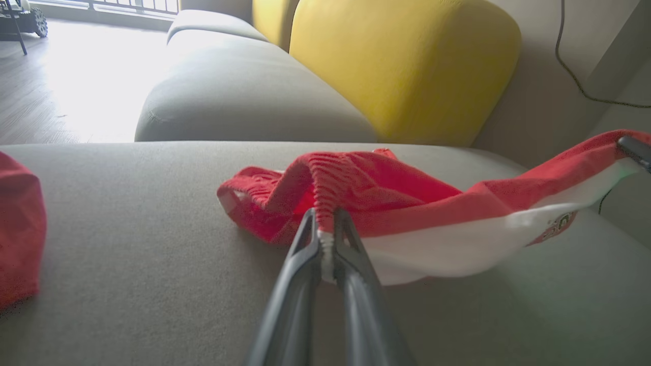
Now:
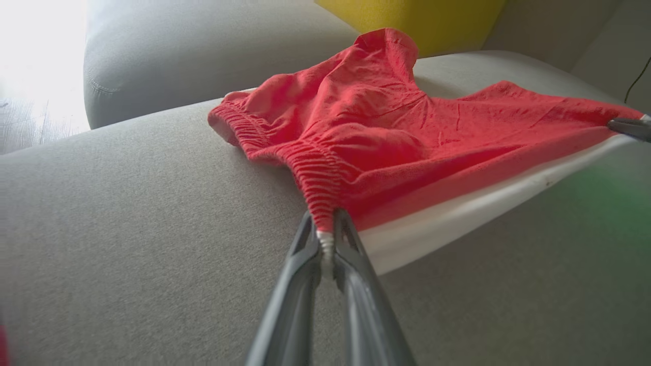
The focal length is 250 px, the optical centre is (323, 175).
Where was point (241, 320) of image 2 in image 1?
[208, 277]
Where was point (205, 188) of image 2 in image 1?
[211, 192]
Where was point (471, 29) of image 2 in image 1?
[458, 131]
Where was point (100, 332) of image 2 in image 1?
[107, 260]
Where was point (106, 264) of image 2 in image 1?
[126, 221]
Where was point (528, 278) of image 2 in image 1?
[443, 308]
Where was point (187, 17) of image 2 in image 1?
[236, 83]
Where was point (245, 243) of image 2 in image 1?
[228, 231]
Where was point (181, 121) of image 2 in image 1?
[209, 148]
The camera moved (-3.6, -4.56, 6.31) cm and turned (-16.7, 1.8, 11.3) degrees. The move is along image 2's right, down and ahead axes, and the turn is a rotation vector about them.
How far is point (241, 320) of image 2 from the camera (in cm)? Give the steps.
Match in image 1: (208, 277)
Lens distortion: small
With the camera's turn undone = (208, 277) rotated by (16.7, -1.8, -11.3) degrees = (222, 220)
Parallax in y = 220 - 320 = -100 px
Pixels from centre = 220 - 175 = 45 px
Depth = (focal length * move down - pixels from centre * move ahead) / parallax = (250 * (-4.56) - 45 * 6.31) / (-100) = (-1140 - 283.95) / (-100) = -1423.95 / (-100) = 14.2 cm
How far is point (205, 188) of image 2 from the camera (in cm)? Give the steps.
Match in image 1: (211, 192)
Lens distortion: small
With the camera's turn undone = (211, 192) rotated by (16.7, -1.8, -11.3) degrees = (199, 142)
Parallax in y = 142 - 188 = -46 px
Pixels from centre = 142 - 175 = -33 px
Depth = (focal length * move down - pixels from centre * move ahead) / parallax = (250 * (-4.56) - (-33) * 6.31) / (-46) = (-1140 - (-208.23)) / (-46) = -931.77 / (-46) = 20.3 cm
